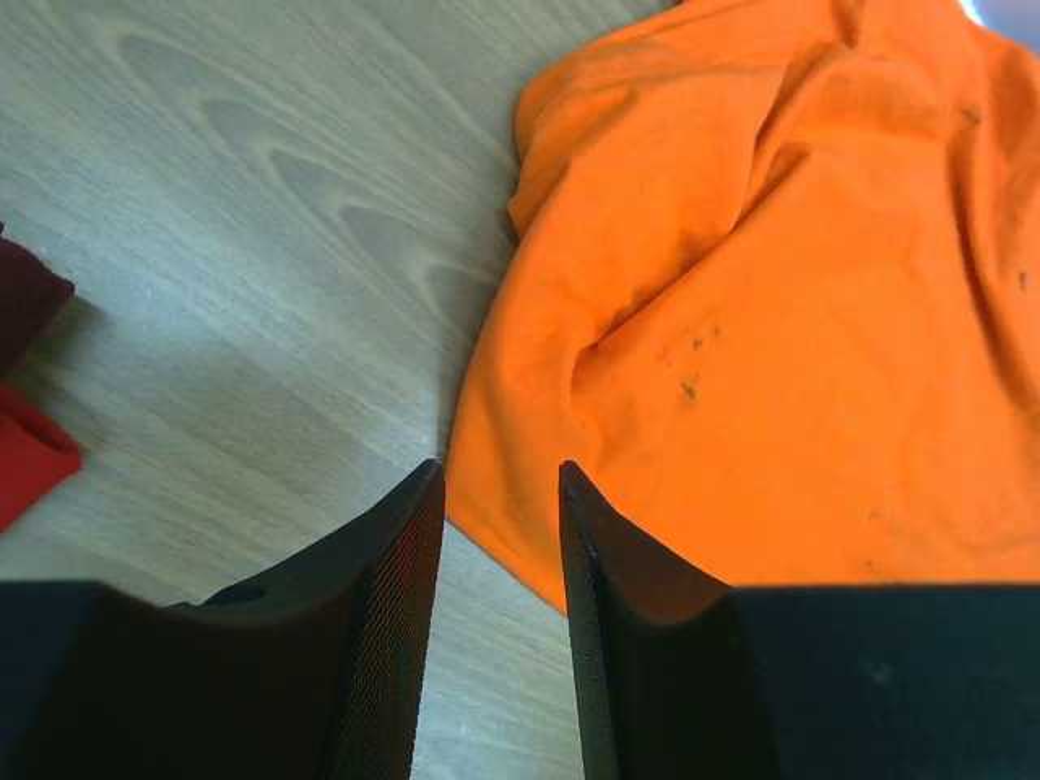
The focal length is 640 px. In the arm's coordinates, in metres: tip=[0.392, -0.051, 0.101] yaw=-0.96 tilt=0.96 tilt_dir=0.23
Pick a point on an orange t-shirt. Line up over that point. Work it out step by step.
Orange t-shirt: at (767, 307)
Going straight down, the gripper lands at: (392, 447)
Error right in the picture ≈ 0.177 m
Error up in the picture ≈ 0.059 m
Picture right, in the arm's axes = (cos(yaw), sin(yaw)) = (cos(-0.96), sin(-0.96)) = (0.574, -0.819)
Picture up, in the arm's axes = (-sin(yaw), cos(yaw)) = (0.819, 0.574)
Move = error right × picture right + error up × picture up = 0.177 × (0.574, -0.819) + 0.059 × (0.819, 0.574) = (0.150, -0.111) m
Target = tip + move = (0.392, -0.051) + (0.150, -0.111) = (0.542, -0.162) m
Distance to move = √(0.150² + (-0.111)²) = 0.187 m
Already lined up (within 0.02 m)? 0.187 ≥ 0.02, so no
